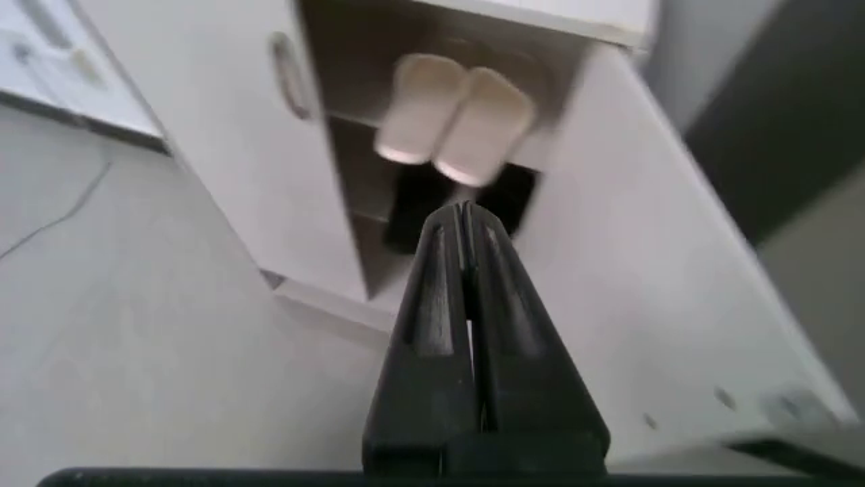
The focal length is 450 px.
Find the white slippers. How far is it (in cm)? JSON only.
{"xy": [453, 115], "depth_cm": 55.2}
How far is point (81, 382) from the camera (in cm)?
103.8
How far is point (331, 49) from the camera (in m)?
0.626
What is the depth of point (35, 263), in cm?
117.9
